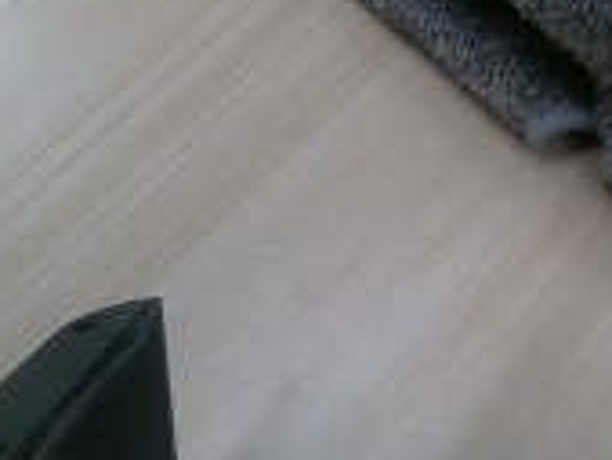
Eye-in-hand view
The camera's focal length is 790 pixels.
The scene depth at pixel [371, 389] is 13.1cm.
From the viewpoint of this photo, pixel [150, 92] is 17.0cm away.
The vector from pixel [280, 349] to pixel [512, 103] has a length of 6.8cm.
From the look of it, pixel [512, 103] is 15.7cm from the camera.
In this image, the depth of pixel [374, 458] is roughly 12.4cm.
